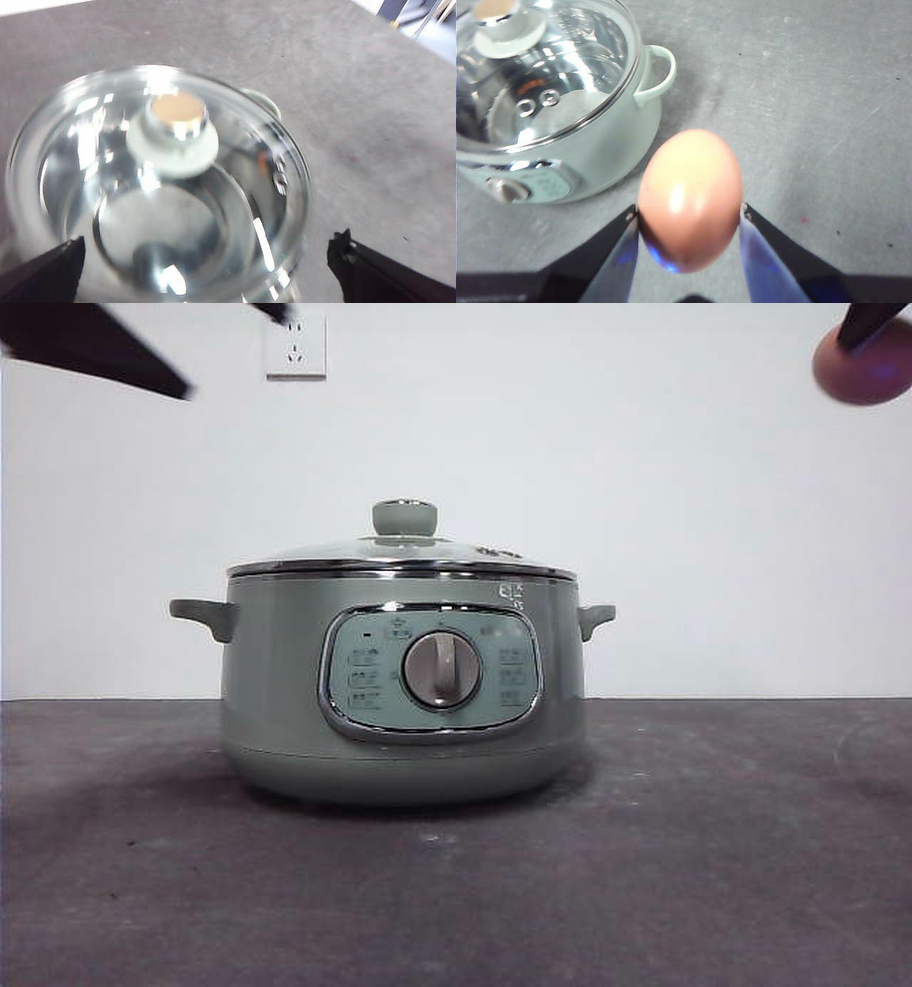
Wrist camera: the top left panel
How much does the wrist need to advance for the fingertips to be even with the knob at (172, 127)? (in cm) Roughly 13.3 cm
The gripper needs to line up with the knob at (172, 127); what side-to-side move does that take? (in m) Left 0.025 m
